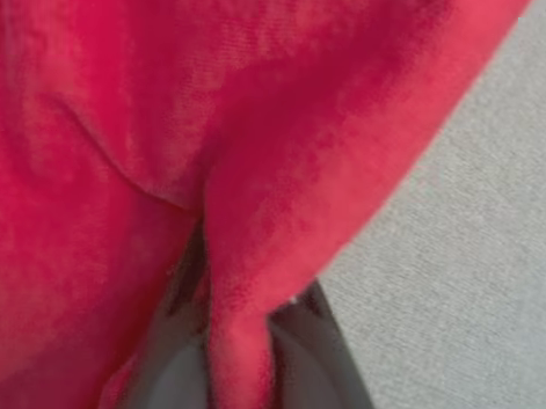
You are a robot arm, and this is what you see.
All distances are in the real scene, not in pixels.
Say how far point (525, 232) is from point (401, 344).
Best guess: 3.6 inches.
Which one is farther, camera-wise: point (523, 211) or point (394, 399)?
Point (523, 211) is further away.
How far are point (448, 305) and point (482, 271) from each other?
The distance is about 1.0 inches.
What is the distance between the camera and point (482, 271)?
10.6 inches or so.
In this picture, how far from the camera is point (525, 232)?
Depth: 11.3 inches.
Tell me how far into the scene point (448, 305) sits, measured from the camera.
About 10.1 inches from the camera.
